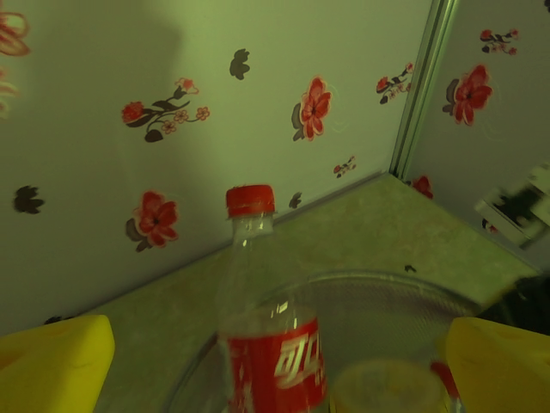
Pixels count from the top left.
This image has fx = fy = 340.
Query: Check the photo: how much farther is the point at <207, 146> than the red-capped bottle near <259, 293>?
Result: 34.3 cm
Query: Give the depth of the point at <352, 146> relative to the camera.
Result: 73.2 cm
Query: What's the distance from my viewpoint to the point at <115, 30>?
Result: 37.9 cm
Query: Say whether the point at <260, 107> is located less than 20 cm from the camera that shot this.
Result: No
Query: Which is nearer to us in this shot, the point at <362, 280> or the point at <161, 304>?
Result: The point at <362, 280>
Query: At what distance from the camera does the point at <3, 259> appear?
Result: 44.7 cm
